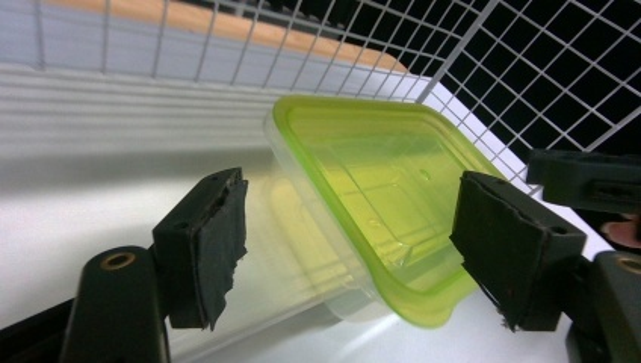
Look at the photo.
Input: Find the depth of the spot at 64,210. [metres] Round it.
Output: 0.12 metres from the camera.
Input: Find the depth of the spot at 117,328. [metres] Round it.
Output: 0.04 metres from the camera.
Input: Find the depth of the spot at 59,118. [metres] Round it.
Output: 0.15 metres from the camera.
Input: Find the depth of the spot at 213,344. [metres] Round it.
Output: 0.12 metres from the camera.
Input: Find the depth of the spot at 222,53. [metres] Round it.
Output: 0.24 metres from the camera.
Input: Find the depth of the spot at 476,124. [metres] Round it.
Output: 0.47 metres from the camera.
